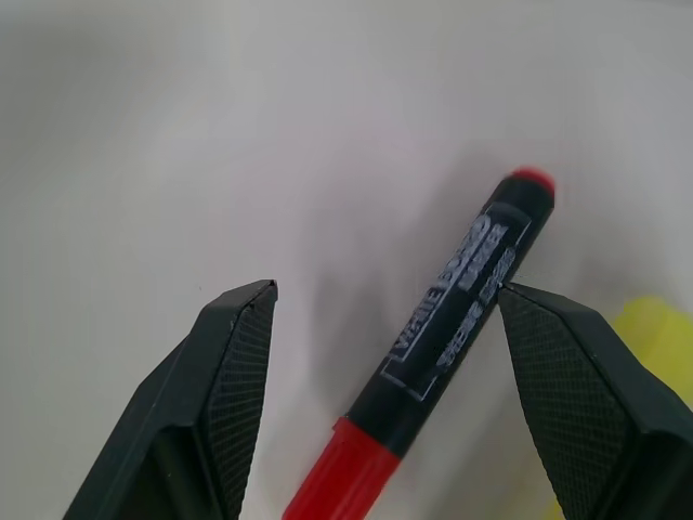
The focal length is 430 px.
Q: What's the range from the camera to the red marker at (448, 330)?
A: 116 millimetres.
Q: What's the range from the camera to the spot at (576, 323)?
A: 73 millimetres.
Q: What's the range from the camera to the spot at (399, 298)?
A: 136 millimetres.
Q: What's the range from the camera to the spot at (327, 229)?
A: 139 millimetres.
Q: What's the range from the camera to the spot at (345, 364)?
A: 129 millimetres.
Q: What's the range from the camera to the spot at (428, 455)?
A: 124 millimetres.
